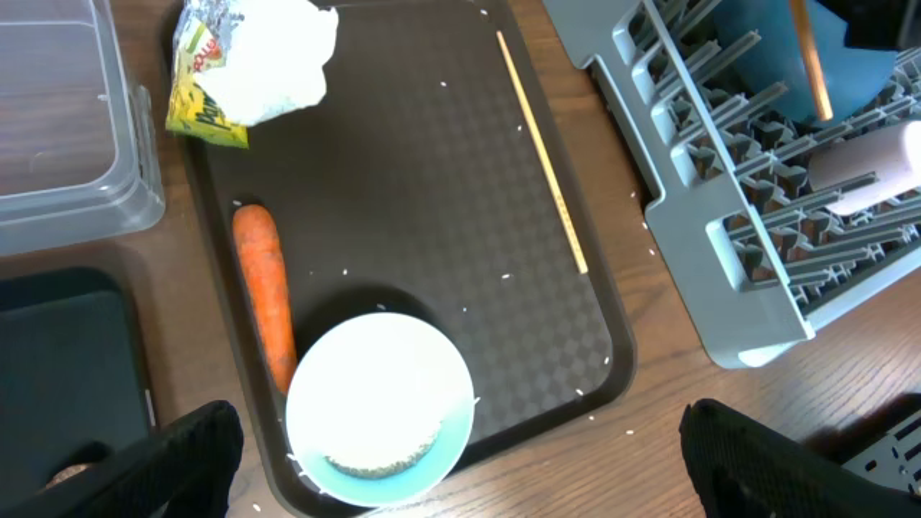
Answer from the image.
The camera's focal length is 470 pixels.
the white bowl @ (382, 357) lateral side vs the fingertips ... left
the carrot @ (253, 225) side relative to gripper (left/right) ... left
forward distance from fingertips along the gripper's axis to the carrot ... 8.9 inches
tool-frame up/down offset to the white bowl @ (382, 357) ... 5.3 inches down
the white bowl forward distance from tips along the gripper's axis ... 7.6 inches
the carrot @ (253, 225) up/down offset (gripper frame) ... 1.9 inches down
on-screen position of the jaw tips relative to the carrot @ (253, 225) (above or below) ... below
